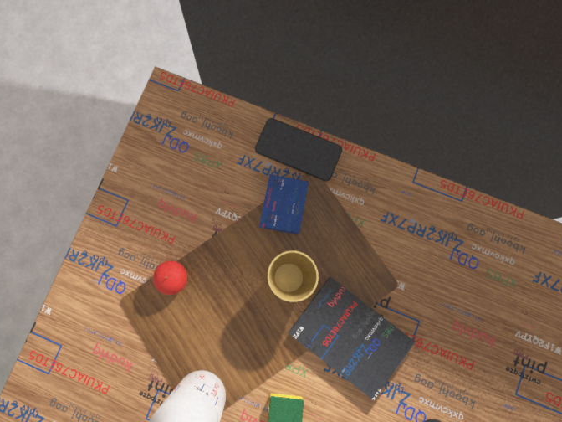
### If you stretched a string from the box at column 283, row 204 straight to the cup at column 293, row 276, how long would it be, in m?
Approx. 0.132 m

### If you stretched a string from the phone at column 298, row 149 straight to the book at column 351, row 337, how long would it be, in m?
Approx. 0.354 m

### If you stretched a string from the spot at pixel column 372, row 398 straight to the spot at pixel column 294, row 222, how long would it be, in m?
Approx. 0.329 m

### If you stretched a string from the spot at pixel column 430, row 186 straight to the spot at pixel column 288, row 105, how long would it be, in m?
Approx. 0.484 m

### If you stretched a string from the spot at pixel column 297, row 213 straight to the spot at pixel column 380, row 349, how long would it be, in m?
Approx. 0.277 m

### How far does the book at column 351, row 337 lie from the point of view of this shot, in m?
Approx. 0.839 m

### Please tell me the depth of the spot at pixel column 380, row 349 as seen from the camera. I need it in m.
Approx. 0.838 m

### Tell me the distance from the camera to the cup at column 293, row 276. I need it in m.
Approx. 0.867 m

